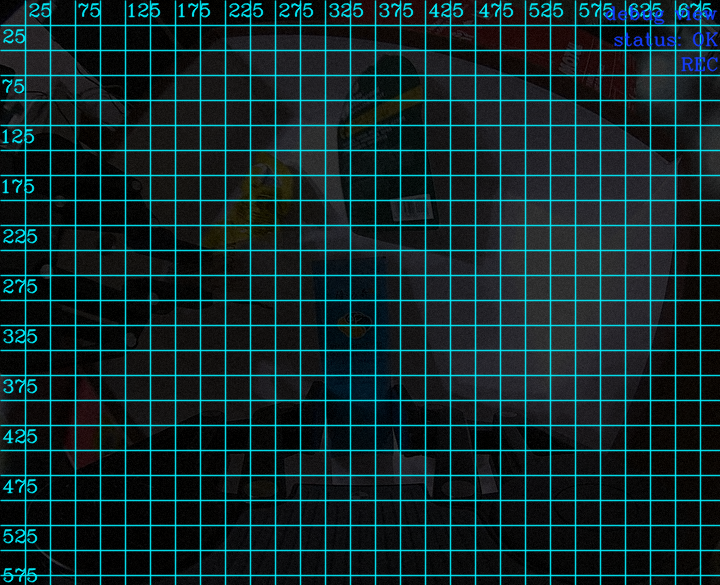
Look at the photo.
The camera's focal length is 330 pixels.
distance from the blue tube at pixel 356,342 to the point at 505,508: 11 centimeters
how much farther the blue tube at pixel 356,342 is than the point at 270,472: 9 centimeters
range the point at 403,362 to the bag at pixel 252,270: 11 centimeters
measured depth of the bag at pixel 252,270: 19 centimeters
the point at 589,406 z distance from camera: 12 centimeters
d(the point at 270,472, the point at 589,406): 13 centimeters
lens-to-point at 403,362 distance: 21 centimeters
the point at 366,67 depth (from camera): 17 centimeters
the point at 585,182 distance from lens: 16 centimeters
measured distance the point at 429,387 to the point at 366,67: 21 centimeters
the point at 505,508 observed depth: 5 centimeters
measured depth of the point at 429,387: 21 centimeters
